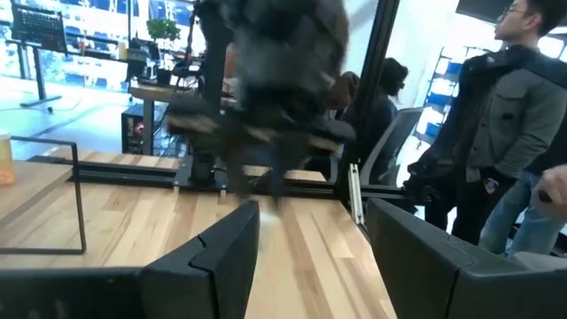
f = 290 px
Query: Estimate the straight-line distance from the gripper tips to the small orange bottle near 6,160. Report lengths in centimeters. No need to be exact. Leave out the unit.
Result: 38
